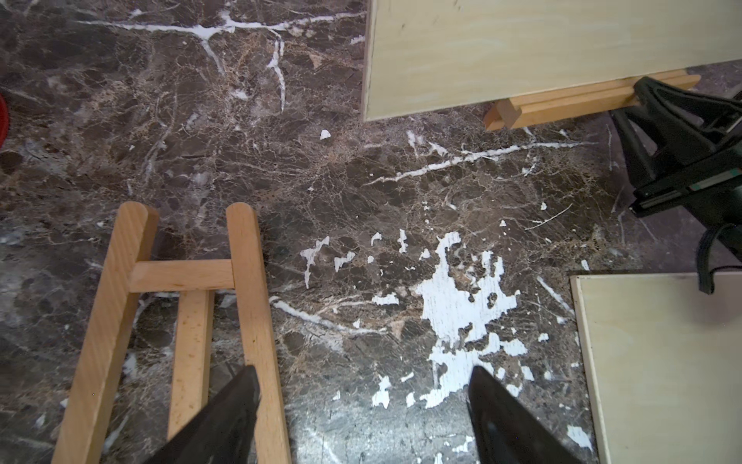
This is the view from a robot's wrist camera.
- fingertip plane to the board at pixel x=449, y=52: 12.8 cm
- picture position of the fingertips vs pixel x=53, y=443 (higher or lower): higher
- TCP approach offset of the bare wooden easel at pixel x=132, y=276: 7.5 cm
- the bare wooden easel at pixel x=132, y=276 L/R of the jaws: left
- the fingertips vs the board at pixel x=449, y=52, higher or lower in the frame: lower
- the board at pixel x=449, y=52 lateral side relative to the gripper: right
